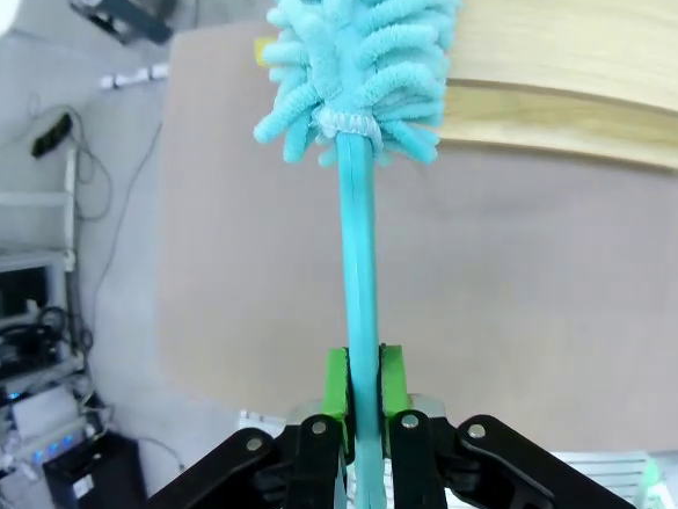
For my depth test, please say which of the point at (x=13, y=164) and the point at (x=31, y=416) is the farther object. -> The point at (x=13, y=164)
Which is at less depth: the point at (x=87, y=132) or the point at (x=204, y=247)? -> The point at (x=204, y=247)
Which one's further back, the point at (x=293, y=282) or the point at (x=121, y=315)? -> The point at (x=121, y=315)
